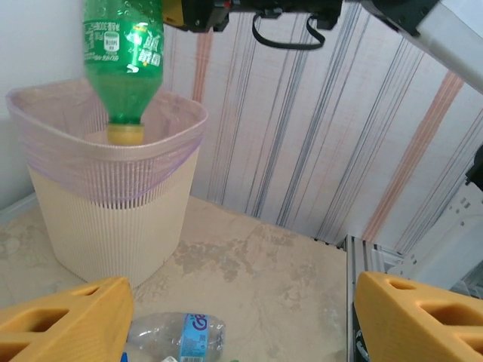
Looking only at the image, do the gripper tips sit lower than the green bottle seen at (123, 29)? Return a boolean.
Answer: True.
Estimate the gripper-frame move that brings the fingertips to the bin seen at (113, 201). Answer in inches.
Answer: You'd move 6.7 in left, 5.0 in down and 10.5 in forward.
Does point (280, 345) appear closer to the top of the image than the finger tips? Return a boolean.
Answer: False.
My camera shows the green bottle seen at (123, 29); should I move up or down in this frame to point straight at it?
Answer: That's a move up.
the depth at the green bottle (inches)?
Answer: Roughly 9.0 in from the viewpoint.
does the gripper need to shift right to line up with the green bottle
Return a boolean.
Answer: false
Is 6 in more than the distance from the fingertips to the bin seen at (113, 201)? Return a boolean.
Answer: false
